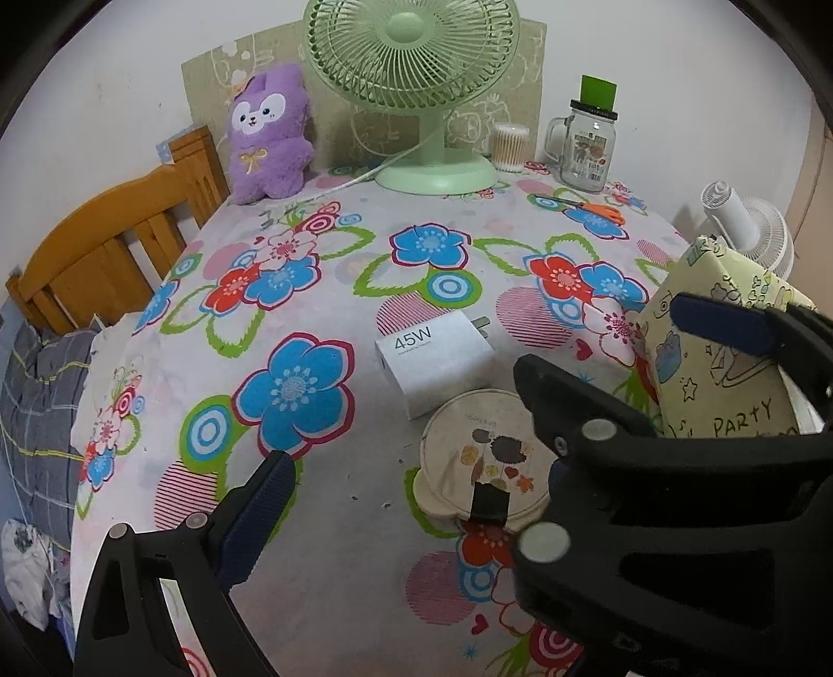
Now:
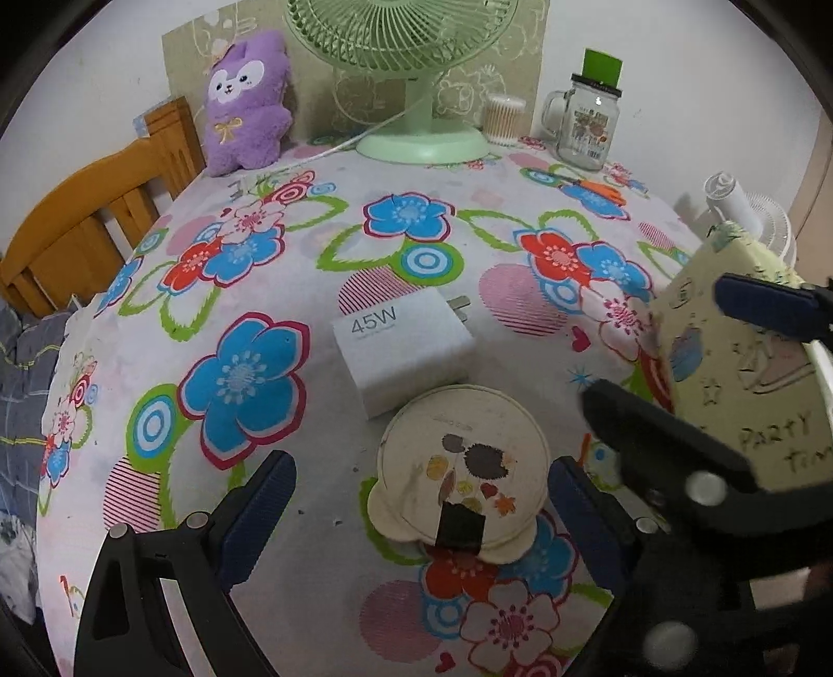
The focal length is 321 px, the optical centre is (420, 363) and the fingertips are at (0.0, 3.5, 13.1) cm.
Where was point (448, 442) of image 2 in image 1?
[477, 435]
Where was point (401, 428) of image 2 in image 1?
[439, 425]
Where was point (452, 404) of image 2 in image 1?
[479, 405]
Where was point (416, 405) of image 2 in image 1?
[450, 406]
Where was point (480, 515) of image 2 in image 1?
[505, 492]
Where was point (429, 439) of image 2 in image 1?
[462, 433]
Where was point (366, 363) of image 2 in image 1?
[408, 374]
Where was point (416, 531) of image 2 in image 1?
[454, 507]
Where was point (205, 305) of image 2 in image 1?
[252, 326]
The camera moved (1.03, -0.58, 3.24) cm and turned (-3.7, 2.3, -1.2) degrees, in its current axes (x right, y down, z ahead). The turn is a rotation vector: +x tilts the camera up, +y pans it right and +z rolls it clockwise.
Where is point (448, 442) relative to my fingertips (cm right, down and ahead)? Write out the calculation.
In image 1: (477, 435)
Lens distortion: small
Corrected for the turn = (477, 435) rotated by (3.7, -2.3, 1.2) degrees = (462, 414)
Parallax in y = 414 - 442 = -28 px
Pixels from centre = 414 - 363 = 51 px
Depth = (focal length * move down - pixels from centre * move ahead) / parallax = (321 * (-0.58) - 51 * 3.24) / (-28) = (-186.18 - 165.24) / (-28) = -351.42 / (-28) = 12.6 cm
Right of the camera = (x - centre x) * depth / focal length = (448 - 420) * 12.6 / 321 = 1.1 cm
Down from the camera = (y - centre y) * depth / focal length = (442 - 363) * 12.6 / 321 = 3.1 cm
From the fingertips = (right, down, depth) - fingertips = (1.1, 3.1, 12.6) - (0.0, 3.5, 13.1) = (1.1, -0.4, -0.5) cm
Would closing now pinch that exact spot? yes
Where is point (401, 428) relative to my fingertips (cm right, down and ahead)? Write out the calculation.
In image 1: (439, 425)
Lens distortion: small
Corrected for the turn = (439, 425) rotated by (3.7, -2.3, 1.2) degrees = (425, 404)
Parallax in x = 425 - 401 = 24 px
Pixels from centre = 425 - 420 = 5 px
Depth = (focal length * move right - pixels from centre * move ahead) / parallax = (321 * 1.03 - 5 * 3.24) / 24 = (330.63 - 16.2) / 24 = 314.43 / 24 = 13.1 cm
Right of the camera = (x - centre x) * depth / focal length = (401 - 420) * 13.1 / 321 = -0.8 cm
Down from the camera = (y - centre y) * depth / focal length = (428 - 363) * 13.1 / 321 = 2.7 cm
From the fingertips = (right, down, depth) - fingertips = (-0.8, 2.7, 13.1) - (0.0, 3.5, 13.1) = (-0.8, -0.8, 0.0) cm
Would closing now pinch that exact spot? yes
